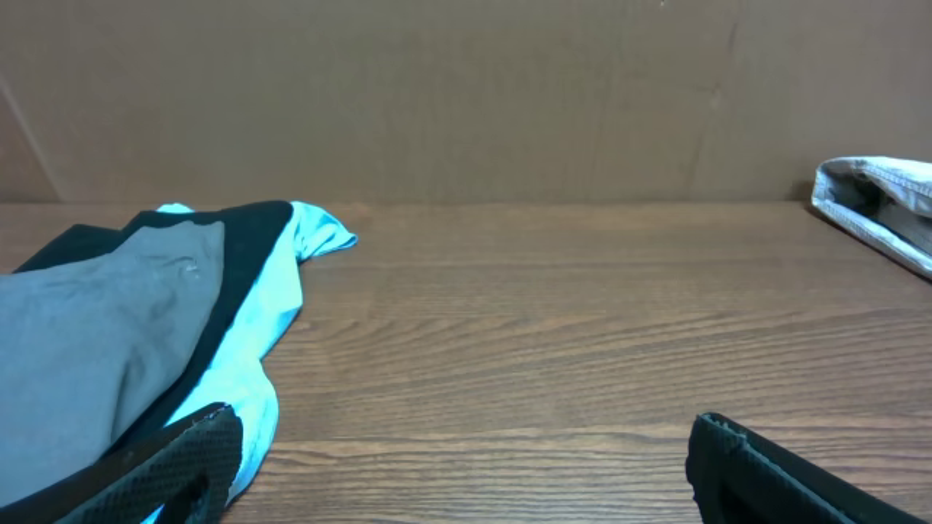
For a person standing where the camera is and facing the same way, which hand, right or left, is nearer to the grey cloth at (105, 313)? left
Moving the grey cloth at (105, 313) away from the photo's centre by pushing: which side is the pusher on, right or left? right
